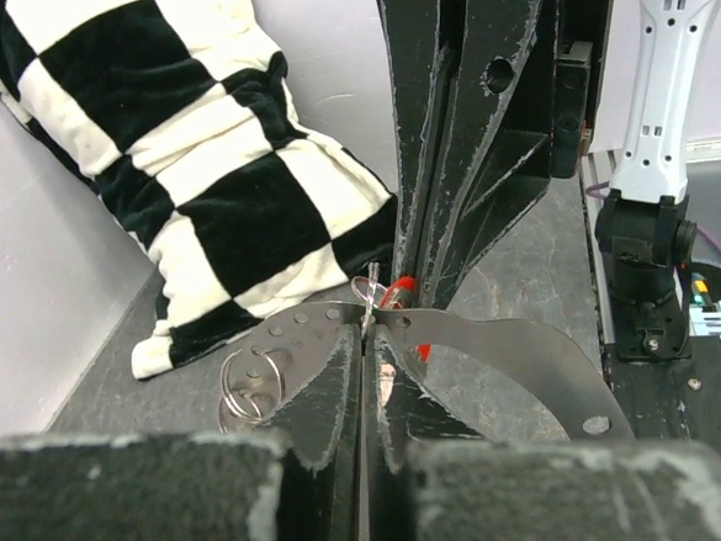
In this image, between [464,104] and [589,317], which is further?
[589,317]

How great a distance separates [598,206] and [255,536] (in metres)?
0.79

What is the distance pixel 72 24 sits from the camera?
65.1 centimetres

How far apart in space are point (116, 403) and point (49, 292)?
19.7 cm

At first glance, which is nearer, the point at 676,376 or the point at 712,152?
the point at 676,376

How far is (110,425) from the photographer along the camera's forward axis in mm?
695

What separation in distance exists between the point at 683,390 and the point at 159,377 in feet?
2.07

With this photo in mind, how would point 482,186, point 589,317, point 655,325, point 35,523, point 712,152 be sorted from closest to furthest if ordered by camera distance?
1. point 35,523
2. point 482,186
3. point 655,325
4. point 589,317
5. point 712,152

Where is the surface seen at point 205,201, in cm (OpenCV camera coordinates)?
(-20.1, -9.0, 69.6)

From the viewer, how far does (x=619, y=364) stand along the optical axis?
55.4cm

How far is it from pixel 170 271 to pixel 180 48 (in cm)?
29.1

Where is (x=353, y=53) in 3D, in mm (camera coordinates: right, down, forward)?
(-11, -329, 805)

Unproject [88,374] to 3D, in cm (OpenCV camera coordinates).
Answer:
(-39.7, 15.1, 78.2)

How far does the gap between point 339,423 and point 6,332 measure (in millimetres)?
784

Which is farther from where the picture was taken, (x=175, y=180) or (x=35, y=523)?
(x=175, y=180)

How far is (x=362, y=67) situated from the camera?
81.8 cm

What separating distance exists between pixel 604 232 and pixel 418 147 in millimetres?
434

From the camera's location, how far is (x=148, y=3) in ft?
2.21

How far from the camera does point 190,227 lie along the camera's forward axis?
701 millimetres

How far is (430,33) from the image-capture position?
151mm

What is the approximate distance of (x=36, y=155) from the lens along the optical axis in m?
0.77

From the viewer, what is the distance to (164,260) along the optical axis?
2.395ft

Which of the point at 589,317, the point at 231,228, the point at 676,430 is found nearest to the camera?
the point at 676,430
